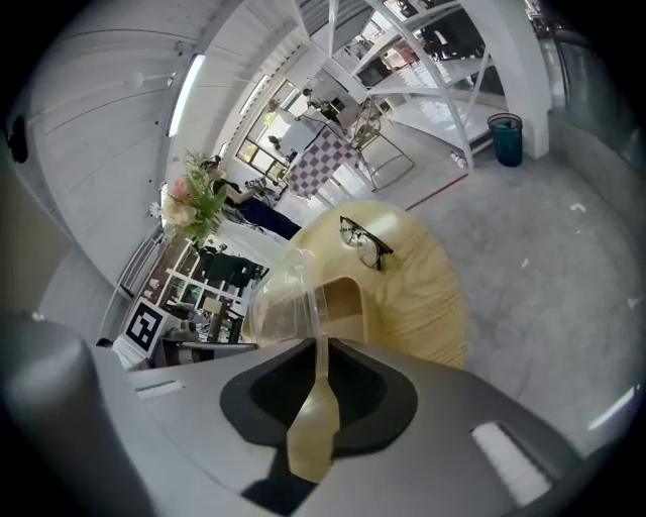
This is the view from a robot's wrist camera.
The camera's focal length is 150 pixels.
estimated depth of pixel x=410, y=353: 12.7 centimeters
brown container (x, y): x=345, y=300
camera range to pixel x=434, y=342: 11.5 centimeters
